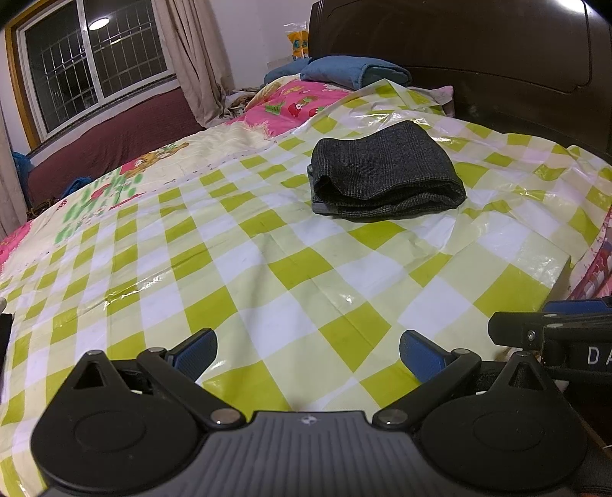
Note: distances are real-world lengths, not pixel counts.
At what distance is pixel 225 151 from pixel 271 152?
0.156 metres

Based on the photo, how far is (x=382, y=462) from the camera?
4.5cm

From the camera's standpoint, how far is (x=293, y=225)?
37.0 centimetres

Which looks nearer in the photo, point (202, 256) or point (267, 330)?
point (267, 330)

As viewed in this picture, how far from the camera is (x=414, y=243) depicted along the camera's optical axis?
11.88 inches

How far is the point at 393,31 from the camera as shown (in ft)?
2.356

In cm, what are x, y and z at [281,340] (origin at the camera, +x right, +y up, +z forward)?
(-2.4, -6.3, 23.0)

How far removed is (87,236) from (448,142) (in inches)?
31.51

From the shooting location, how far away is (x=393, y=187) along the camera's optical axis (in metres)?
0.340

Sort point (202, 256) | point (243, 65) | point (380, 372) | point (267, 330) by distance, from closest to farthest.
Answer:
point (380, 372), point (267, 330), point (202, 256), point (243, 65)

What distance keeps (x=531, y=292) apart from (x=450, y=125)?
1.603 feet

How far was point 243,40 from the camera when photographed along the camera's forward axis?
5.695ft

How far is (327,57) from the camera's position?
2.626 ft

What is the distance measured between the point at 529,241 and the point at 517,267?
0.097 ft

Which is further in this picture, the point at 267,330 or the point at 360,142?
the point at 360,142

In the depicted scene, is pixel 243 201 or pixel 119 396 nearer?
pixel 119 396

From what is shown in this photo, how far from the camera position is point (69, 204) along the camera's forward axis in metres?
0.812

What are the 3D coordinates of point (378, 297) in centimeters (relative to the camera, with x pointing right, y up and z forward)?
(6.3, -3.1, 25.5)

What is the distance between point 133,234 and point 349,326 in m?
0.430

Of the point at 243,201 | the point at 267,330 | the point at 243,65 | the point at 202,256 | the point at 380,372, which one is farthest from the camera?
the point at 243,65

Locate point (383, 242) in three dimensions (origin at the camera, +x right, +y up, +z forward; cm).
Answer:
(8.4, 2.4, 31.7)

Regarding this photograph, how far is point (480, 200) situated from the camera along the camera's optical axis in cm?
33.0

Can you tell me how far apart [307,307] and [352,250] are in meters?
0.094
